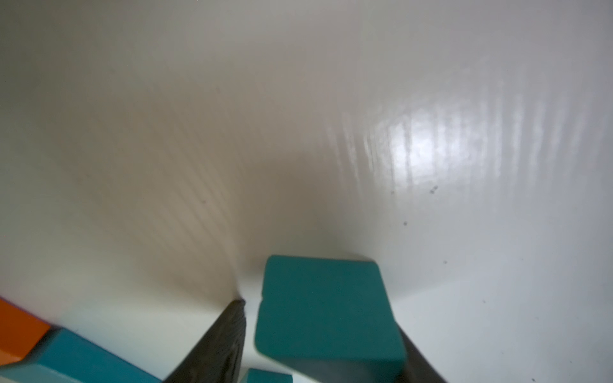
Prompt: What distance lies between the small teal block located at (64, 359) and the tips of the gripper? (in cm)
Response: 11.7

